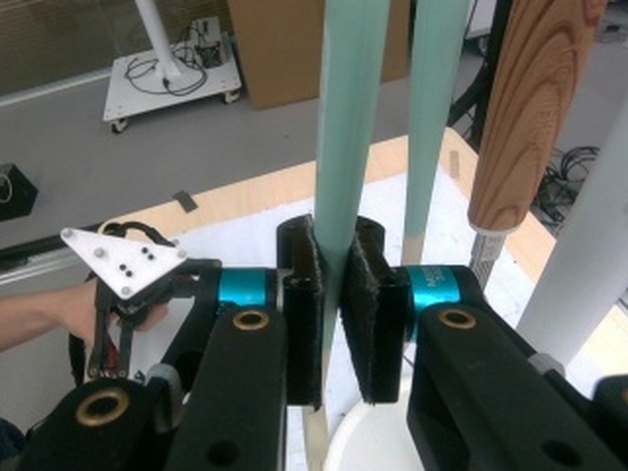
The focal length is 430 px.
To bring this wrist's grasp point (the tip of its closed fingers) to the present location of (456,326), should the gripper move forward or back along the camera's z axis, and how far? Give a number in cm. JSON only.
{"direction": "back", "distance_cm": 4.4}

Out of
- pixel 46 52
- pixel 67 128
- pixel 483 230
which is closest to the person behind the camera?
pixel 483 230

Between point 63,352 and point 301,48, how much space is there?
1.45 metres

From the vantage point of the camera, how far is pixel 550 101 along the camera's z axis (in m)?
0.12

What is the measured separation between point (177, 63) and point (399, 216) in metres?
1.93

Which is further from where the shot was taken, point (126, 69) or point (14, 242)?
point (126, 69)

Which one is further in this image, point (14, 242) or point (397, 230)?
point (14, 242)

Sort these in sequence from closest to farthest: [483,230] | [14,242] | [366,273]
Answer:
[366,273] → [483,230] → [14,242]

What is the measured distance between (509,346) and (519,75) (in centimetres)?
8.2

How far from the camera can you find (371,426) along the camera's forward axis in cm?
39.5

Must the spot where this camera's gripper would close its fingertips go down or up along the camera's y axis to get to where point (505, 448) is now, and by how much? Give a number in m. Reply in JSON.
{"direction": "down", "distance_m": 0.017}

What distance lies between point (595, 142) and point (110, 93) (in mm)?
2111

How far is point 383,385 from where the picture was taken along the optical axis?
0.278ft

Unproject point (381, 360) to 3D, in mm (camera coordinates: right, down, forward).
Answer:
(13, 24, 83)

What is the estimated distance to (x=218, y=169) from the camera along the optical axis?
66.83 inches

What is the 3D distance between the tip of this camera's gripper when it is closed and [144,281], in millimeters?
258

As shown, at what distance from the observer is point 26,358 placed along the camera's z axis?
1235mm

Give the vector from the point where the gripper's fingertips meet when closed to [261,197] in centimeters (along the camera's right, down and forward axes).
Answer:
(-8.1, -6.5, 53.8)

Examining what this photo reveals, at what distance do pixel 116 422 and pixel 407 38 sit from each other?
2125 millimetres

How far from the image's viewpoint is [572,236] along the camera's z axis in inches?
4.30

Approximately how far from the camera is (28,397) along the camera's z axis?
45.40 inches

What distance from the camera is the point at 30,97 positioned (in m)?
2.32

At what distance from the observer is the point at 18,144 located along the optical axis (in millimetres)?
2007

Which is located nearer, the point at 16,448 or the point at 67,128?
the point at 16,448

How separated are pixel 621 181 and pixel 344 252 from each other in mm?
57

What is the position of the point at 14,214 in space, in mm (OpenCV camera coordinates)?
(-1214, -84, 1636)

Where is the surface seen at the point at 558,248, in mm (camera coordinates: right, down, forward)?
(64, 3, 117)
